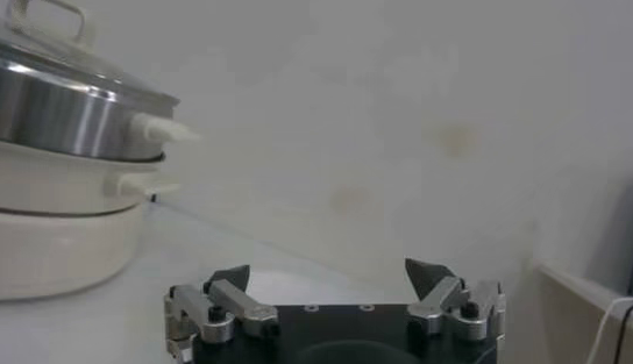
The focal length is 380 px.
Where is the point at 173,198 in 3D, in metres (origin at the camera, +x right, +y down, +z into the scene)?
(-0.286, 0.033, 0.764)

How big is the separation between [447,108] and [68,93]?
2.045 feet

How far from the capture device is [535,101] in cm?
73.0

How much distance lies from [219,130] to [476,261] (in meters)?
0.572

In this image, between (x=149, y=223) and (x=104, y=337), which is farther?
(x=149, y=223)

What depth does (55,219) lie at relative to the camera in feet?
1.138

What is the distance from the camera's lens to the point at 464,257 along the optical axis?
2.505ft

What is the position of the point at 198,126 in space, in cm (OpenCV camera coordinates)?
(-23.5, -11.1, 75.7)

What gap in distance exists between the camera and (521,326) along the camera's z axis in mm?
770

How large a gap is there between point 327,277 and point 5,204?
0.501m

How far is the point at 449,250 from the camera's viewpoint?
763 mm

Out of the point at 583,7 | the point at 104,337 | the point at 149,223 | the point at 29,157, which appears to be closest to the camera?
the point at 29,157

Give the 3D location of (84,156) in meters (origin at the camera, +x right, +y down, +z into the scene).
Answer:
(-0.209, -0.023, 0.340)

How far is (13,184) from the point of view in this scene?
0.315 meters

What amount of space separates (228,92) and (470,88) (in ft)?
1.530

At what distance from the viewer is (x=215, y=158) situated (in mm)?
757

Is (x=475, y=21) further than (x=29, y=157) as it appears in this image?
Yes

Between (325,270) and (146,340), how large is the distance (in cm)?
41.1

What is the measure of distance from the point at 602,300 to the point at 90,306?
0.686 m

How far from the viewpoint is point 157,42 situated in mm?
752

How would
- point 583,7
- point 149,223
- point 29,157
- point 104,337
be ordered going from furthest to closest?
point 583,7 → point 149,223 → point 104,337 → point 29,157

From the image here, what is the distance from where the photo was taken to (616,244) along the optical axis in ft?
2.482

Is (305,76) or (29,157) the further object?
(305,76)
